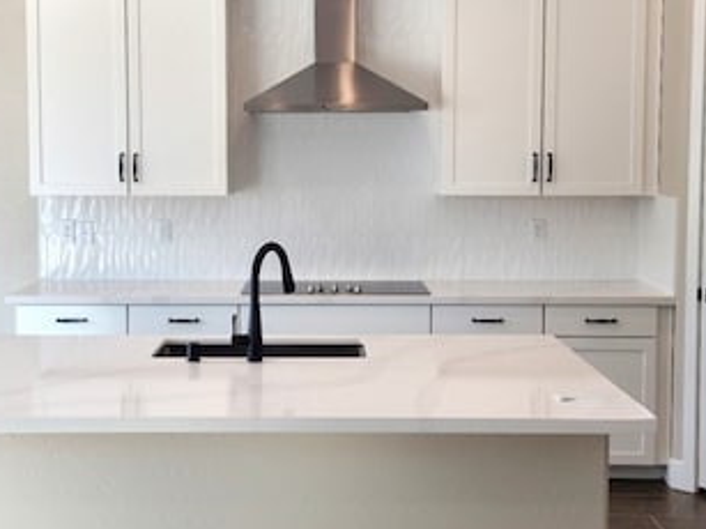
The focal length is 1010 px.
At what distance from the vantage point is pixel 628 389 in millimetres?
4616

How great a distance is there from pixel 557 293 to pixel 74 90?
2405 millimetres

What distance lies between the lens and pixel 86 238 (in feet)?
16.3

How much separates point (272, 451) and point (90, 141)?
240cm

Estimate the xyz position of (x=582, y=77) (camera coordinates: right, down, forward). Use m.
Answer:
(1.07, -0.88, 4.72)

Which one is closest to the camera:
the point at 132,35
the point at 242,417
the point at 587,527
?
the point at 242,417

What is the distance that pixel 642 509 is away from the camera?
14.3 ft

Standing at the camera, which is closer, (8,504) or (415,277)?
(8,504)

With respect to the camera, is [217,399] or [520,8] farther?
[520,8]

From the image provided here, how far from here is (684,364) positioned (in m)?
4.55

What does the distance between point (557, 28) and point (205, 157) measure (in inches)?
68.7

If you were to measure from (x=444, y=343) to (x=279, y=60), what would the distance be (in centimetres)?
226

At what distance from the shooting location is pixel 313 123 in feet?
16.5

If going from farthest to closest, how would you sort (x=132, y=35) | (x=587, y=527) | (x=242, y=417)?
1. (x=132, y=35)
2. (x=587, y=527)
3. (x=242, y=417)

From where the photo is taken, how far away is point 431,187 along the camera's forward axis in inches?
200

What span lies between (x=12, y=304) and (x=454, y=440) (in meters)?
2.60

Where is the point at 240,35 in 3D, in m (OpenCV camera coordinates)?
(-0.56, -1.14, 4.94)

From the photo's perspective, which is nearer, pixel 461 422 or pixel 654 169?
pixel 461 422

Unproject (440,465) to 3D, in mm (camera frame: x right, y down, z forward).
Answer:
(231, 536, 2736)

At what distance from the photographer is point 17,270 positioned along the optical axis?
4950 mm

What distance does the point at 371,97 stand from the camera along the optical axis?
4625mm

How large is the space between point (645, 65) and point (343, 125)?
1456 mm

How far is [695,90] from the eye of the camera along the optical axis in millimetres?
4412
